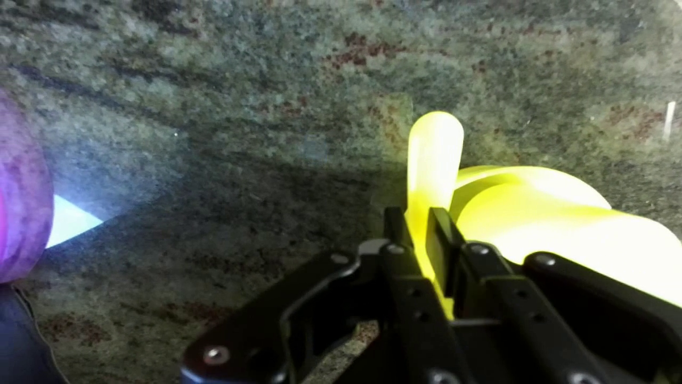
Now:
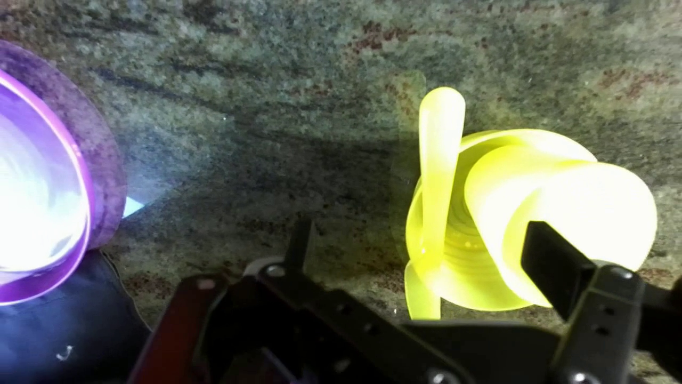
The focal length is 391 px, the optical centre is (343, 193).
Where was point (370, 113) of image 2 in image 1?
[349, 138]
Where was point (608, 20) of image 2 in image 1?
[618, 50]
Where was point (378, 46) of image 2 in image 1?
[362, 61]
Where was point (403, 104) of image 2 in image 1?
[388, 130]
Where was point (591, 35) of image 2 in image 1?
[599, 66]
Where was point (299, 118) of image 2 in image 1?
[265, 139]
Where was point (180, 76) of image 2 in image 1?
[124, 81]
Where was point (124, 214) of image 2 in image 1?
[47, 243]
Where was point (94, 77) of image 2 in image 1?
[15, 75]
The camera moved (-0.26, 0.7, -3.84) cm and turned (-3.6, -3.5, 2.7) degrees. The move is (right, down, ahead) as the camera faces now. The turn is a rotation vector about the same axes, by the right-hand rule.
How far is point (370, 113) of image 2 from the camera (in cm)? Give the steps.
Same point in image 1: (349, 138)
Lens distortion: small
With the camera's turn undone = (349, 138) rotated by (3.6, 3.5, -2.7) degrees = (370, 112)
Disparity in y = 112 − 113 = -1 px, too small to triangulate
Estimated depth ≈ 25.3 cm
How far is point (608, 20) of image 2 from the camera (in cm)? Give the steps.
Same point in image 1: (618, 50)
Lens distortion: small
With the camera's turn undone = (618, 50) rotated by (3.6, 3.5, -2.7) degrees = (655, -1)
Disparity in x = 655 − 608 = 47 px
Pixels from centre = 655 − 343 = 312 px
Depth = (focal length × move right − pixels from centre × move ahead) / disparity = (391 × (-0.26) − 312 × (-3.84)) / 47 = (-101.66 − (-1198.08)) / 47 = 1096.42 / 47 = 23.3 cm
